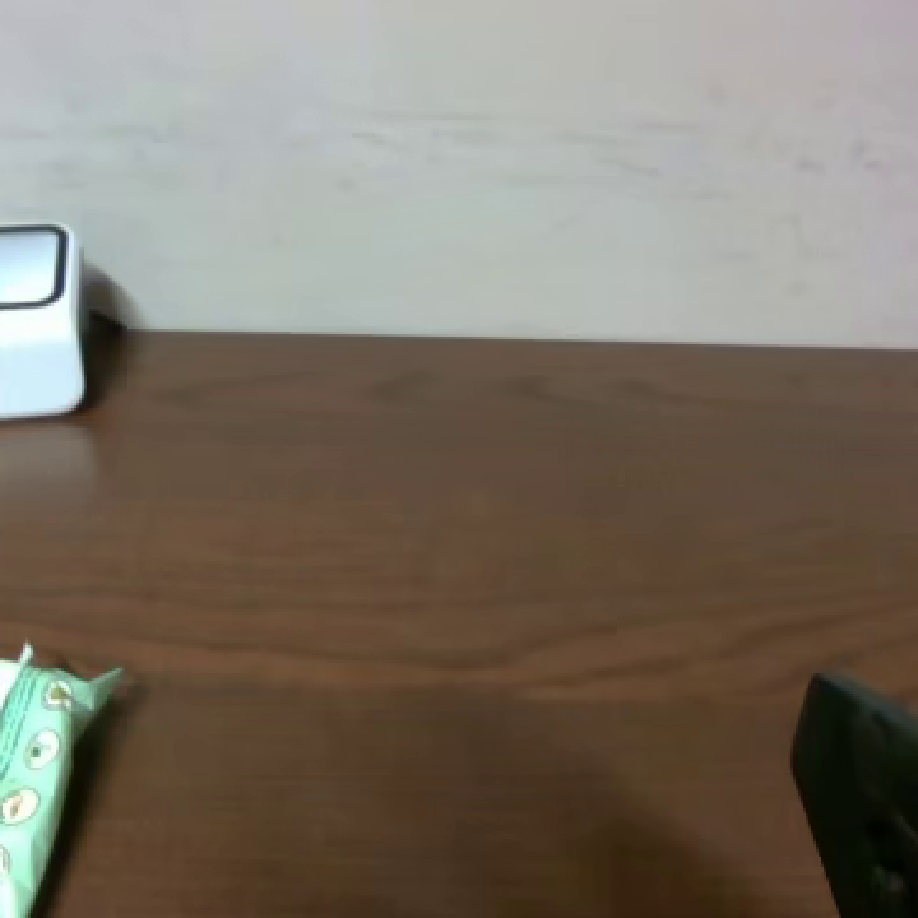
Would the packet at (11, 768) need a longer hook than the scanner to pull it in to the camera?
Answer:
No.
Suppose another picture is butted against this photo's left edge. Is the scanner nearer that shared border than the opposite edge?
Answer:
Yes.
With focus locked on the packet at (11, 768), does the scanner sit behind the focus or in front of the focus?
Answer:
Behind the focus.
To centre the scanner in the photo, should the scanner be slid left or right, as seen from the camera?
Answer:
Right.
